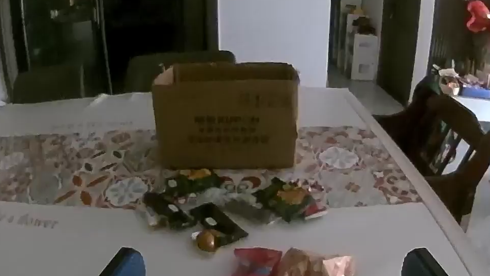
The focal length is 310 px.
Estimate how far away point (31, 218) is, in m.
0.382
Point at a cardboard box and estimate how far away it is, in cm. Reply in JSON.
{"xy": [226, 121], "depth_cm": 48.1}
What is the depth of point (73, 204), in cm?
42.5
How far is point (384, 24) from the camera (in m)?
3.320
